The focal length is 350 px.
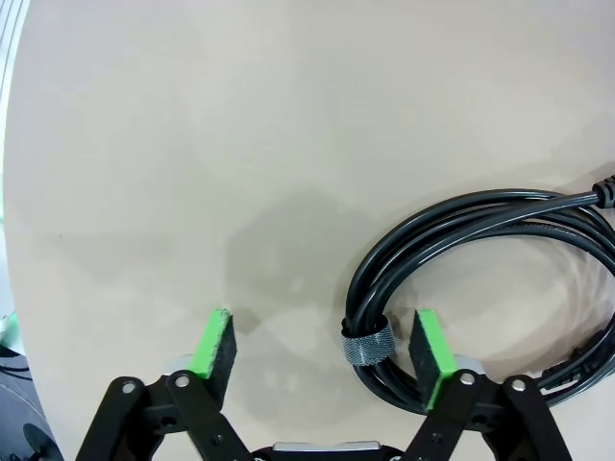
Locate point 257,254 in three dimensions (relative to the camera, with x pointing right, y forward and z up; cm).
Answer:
(-2.3, 15.0, -0.6)

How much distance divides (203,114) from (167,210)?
1.82 inches

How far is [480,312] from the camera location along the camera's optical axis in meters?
0.147

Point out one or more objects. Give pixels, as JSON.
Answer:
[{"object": "coiled black cable", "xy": [461, 240]}, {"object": "grey band", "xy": [367, 344]}]

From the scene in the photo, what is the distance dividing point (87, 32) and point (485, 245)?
22.9cm

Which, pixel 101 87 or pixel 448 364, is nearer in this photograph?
pixel 448 364

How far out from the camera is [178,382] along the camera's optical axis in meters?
0.095

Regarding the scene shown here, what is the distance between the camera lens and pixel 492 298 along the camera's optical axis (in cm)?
14.6

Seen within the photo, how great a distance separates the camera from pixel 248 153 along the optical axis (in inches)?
5.62

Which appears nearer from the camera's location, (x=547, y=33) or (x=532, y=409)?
(x=532, y=409)

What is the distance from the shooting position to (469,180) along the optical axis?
0.138m

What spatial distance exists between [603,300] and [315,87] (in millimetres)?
189

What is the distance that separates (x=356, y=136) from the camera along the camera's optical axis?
5.45 inches

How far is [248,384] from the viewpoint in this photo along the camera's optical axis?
0.163 m

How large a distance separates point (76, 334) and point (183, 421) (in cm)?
13.6

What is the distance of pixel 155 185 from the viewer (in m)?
0.148

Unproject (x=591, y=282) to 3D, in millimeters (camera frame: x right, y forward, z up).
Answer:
(150, 140, -23)
